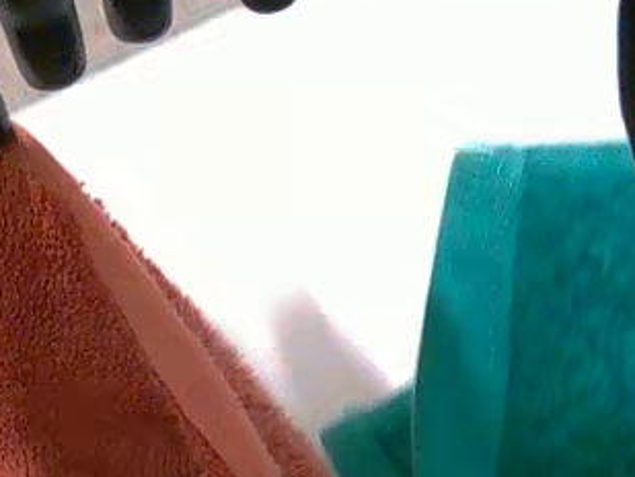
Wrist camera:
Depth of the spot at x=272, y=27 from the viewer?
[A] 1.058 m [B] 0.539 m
B
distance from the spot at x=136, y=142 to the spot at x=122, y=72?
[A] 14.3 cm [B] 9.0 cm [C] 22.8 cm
A
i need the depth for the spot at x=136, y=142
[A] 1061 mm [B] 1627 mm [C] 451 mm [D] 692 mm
C
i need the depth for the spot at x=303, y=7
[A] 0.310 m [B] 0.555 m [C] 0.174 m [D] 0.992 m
B
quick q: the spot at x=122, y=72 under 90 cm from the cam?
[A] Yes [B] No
A
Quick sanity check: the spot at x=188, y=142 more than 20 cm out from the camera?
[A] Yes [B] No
A
